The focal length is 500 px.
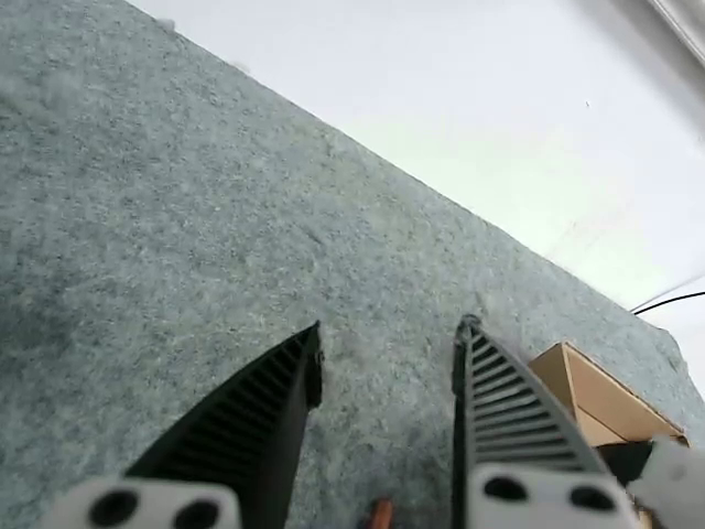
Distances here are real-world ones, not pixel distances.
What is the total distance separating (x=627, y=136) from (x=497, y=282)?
19.3 cm

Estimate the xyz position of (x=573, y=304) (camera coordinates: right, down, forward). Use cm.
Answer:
(23.7, 4.1, 53.3)

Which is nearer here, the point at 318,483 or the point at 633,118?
the point at 318,483

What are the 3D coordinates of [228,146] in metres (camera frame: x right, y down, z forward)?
(-0.081, -0.080, 0.328)

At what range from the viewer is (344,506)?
8.74 inches

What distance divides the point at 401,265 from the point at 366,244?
33mm

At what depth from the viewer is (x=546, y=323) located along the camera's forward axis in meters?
0.464

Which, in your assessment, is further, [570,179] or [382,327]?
[570,179]

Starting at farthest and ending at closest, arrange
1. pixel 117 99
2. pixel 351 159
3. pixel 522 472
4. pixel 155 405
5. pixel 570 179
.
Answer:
pixel 570 179
pixel 351 159
pixel 117 99
pixel 155 405
pixel 522 472

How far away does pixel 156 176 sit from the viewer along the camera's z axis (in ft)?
0.894

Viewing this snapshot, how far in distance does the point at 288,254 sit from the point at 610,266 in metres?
0.462

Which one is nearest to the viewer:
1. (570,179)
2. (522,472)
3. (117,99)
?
(522,472)

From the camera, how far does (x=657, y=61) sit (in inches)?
16.83

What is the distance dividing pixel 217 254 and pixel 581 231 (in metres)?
0.442

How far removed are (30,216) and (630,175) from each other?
0.520 m

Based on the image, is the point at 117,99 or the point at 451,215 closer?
the point at 117,99

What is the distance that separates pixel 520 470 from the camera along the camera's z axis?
0.076 meters

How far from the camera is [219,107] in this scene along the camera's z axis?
1.147 feet

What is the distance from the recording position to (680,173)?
1.676 ft

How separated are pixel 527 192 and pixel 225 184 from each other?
13.25 inches

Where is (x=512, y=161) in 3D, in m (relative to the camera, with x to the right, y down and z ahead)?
(0.158, -0.103, 0.488)

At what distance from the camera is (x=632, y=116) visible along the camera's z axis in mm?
462

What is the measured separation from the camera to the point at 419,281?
0.372 meters
